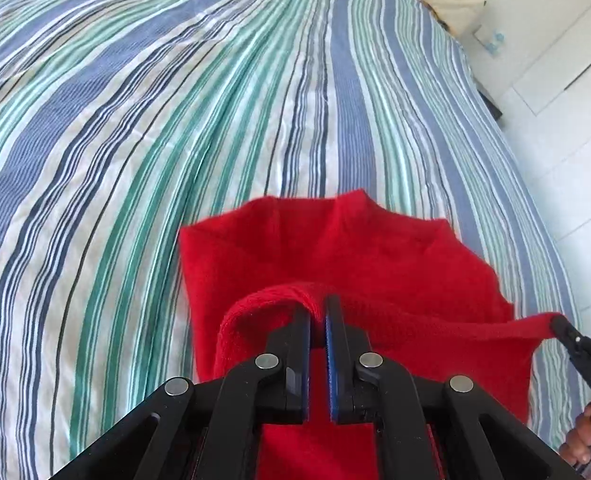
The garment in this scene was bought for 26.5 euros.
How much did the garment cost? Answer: 26.5 euros
I need the depth offset of the spot at <466, 96> relative to the red sweater located at <347, 255>, please. Answer: Around 60.8 centimeters
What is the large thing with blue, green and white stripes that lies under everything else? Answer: It is a striped fabric cover, like a bedsheet.
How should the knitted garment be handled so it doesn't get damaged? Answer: Gently, without stretching or snagging it.
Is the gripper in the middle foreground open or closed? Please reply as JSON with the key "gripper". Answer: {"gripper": "closed"}
